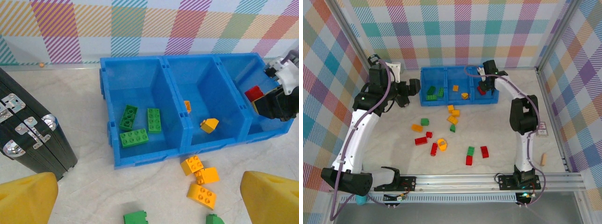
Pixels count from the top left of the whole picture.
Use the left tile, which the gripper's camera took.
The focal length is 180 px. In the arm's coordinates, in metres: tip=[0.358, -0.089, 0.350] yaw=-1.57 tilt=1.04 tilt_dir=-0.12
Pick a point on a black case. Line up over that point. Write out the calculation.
Black case: at (33, 135)
Where the gripper would land: (116, 218)
Gap right in the picture ≈ -0.111 m
Gap up in the picture ≈ 0.072 m
Picture right, in the arm's axes = (cos(yaw), sin(yaw)) = (cos(-1.57), sin(-1.57)) = (0.001, -1.000)
Picture up, in the arm's axes = (-sin(yaw), cos(yaw)) = (1.000, 0.001)
Move = gap right × picture right + gap up × picture up = -0.111 × (0.001, -1.000) + 0.072 × (1.000, 0.001) = (0.072, 0.111) m
Target = tip + move = (0.358, -0.089) + (0.072, 0.111) = (0.430, 0.022) m
Length of the move = √(0.072² + 0.111²) = 0.132 m
Lined up already (within 0.02 m)? 0.132 ≥ 0.02, so no
